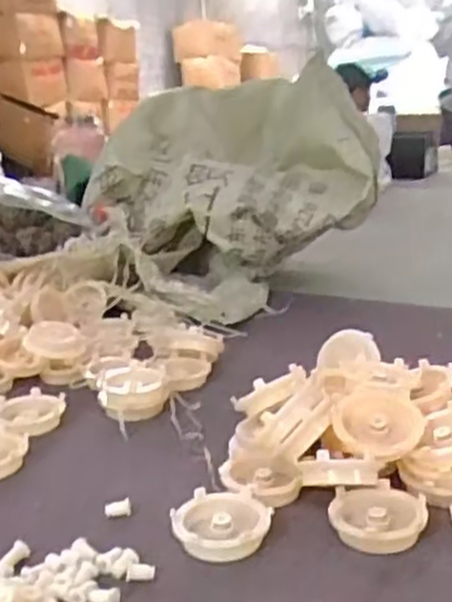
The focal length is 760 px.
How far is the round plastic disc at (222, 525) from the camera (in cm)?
47.4
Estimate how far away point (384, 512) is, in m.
0.471
